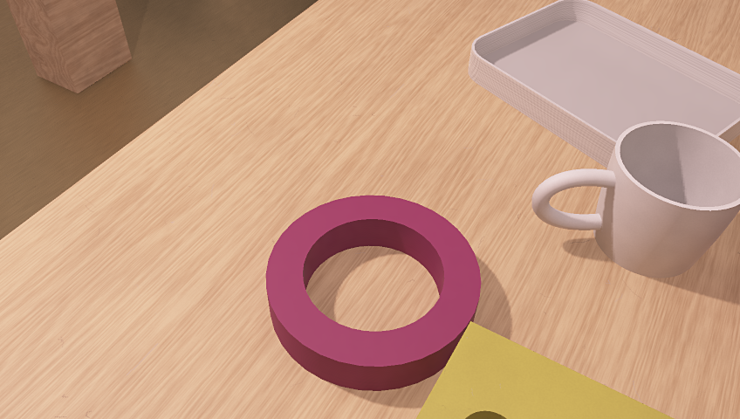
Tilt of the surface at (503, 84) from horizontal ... 90°
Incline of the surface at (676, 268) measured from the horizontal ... 82°
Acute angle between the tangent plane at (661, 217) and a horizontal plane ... 88°
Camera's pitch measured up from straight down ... 44°
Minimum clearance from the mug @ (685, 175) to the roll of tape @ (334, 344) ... 4.5 centimeters
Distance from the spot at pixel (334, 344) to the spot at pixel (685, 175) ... 24.1 centimeters
